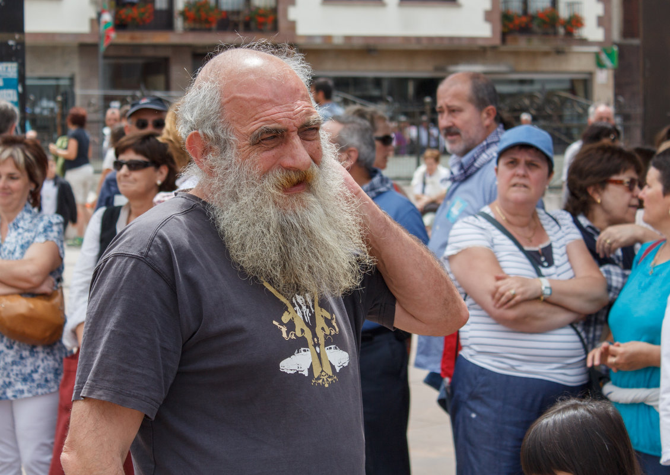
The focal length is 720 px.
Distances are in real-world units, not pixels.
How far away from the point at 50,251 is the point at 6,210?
33cm

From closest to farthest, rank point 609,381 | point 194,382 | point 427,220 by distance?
point 194,382 → point 609,381 → point 427,220

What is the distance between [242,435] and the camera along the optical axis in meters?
1.59

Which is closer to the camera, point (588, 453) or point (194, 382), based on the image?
point (194, 382)

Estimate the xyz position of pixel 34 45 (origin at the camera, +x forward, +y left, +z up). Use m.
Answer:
(20.72, 8.65, 5.54)

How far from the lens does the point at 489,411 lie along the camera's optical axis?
3.18 m

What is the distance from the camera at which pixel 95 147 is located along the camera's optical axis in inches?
673

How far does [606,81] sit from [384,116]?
831 inches

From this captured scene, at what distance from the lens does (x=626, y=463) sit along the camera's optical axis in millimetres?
2193

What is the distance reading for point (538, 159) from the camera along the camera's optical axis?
3.40 metres

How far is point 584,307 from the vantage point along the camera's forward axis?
318 centimetres

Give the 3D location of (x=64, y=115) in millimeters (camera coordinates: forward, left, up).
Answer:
(16000, 6020, 2706)

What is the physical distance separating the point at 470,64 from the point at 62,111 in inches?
512

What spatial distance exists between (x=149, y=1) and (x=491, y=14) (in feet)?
34.7

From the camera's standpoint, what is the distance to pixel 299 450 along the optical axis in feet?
5.35

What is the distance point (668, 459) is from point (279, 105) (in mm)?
1839

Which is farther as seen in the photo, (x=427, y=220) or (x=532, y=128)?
(x=427, y=220)

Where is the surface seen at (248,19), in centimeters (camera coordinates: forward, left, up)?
(2214, 265, 670)

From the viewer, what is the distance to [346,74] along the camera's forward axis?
74.1 ft

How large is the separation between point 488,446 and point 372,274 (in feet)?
4.89

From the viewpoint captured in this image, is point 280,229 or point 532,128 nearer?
point 280,229

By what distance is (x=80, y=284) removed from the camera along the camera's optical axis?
11.9 ft

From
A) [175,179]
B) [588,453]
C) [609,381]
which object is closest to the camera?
[588,453]
